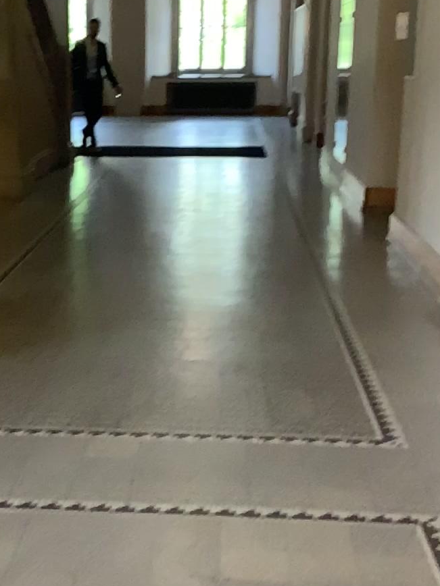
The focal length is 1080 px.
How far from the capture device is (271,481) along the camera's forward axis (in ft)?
12.5

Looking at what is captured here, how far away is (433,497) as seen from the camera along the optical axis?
373 centimetres

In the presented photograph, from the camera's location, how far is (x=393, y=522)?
3.51 meters

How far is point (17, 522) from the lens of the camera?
340 cm

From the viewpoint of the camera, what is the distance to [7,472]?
381 cm

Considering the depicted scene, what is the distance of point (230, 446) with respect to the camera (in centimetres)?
414
